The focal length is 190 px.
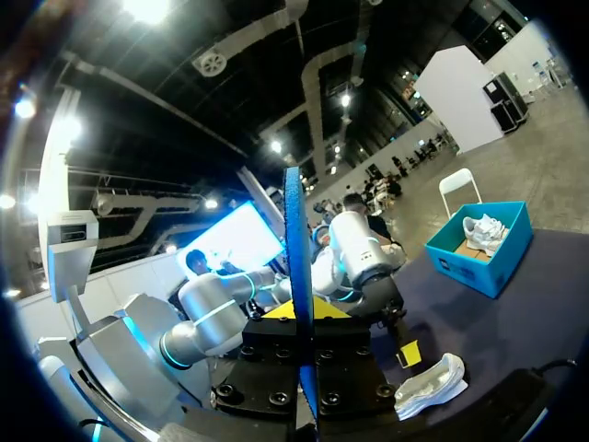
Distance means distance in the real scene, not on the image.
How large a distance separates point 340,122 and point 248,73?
4.478 m

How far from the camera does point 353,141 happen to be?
7276mm

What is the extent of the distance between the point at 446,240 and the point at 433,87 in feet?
18.765

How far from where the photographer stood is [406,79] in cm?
477.4

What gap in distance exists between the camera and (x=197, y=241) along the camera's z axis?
5.788ft

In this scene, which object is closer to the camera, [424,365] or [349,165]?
[424,365]

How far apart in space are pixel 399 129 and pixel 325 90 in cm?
329.5

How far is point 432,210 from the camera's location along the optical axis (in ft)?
10.330

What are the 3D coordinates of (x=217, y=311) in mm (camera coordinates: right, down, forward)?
(-190, 180, 351)

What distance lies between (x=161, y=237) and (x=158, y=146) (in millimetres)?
3560

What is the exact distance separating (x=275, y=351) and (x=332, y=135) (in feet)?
26.726

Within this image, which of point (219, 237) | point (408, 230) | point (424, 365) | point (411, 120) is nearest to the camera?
point (424, 365)

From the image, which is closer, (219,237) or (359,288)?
(359,288)

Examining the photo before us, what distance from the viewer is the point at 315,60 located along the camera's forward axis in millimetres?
4005

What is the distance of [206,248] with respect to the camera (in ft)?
5.843

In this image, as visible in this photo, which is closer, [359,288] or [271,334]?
[271,334]

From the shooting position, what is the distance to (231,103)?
4.070 meters

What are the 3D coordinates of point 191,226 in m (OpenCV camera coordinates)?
(-4.467, 0.021, 6.563)

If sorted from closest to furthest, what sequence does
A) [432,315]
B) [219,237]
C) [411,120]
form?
1. [432,315]
2. [219,237]
3. [411,120]

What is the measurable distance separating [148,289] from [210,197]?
484.5 cm

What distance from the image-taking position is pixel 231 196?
703.3 cm

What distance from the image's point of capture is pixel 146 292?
7.048 feet

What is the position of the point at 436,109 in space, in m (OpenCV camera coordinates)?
(3.876, -3.516, 4.045)
